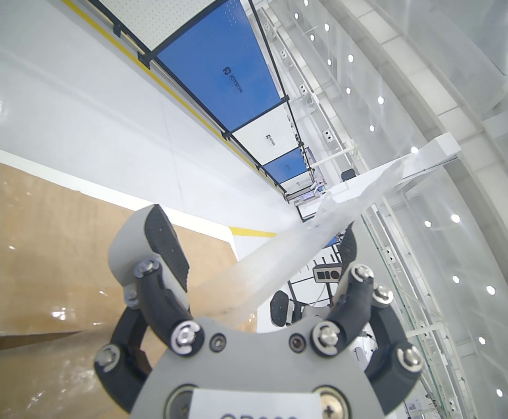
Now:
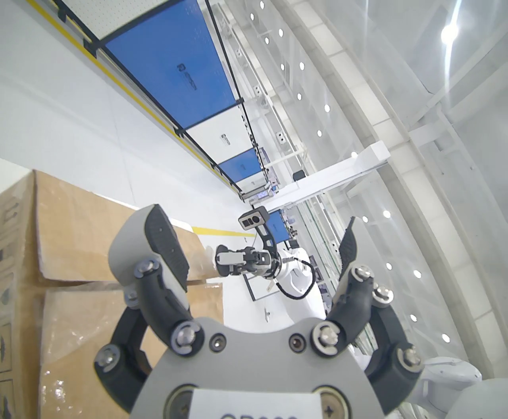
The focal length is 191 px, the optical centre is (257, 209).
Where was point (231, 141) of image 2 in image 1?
[276, 141]
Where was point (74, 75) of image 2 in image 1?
[131, 86]
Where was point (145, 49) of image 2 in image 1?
[193, 57]
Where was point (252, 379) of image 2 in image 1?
on the gripper
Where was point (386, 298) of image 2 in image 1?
on the gripper
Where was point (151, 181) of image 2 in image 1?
[198, 183]
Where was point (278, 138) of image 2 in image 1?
[325, 137]
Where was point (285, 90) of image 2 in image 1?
[333, 85]
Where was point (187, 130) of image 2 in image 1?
[233, 133]
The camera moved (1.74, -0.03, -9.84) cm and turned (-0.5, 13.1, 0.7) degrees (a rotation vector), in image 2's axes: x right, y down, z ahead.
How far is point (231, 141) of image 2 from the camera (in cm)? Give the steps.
Same point in image 1: (276, 141)
Lens distortion: small
With the camera's turn undone = (276, 141) rotated by (0.5, -13.1, -0.7) degrees = (231, 139)
Parallax in y = 139 - 141 = -2 px, too small to triangulate
Estimated depth ≈ 350.2 cm
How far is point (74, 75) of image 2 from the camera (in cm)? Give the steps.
Same point in image 1: (131, 86)
Lens distortion: too large to triangulate
Estimated depth ≈ 126.3 cm
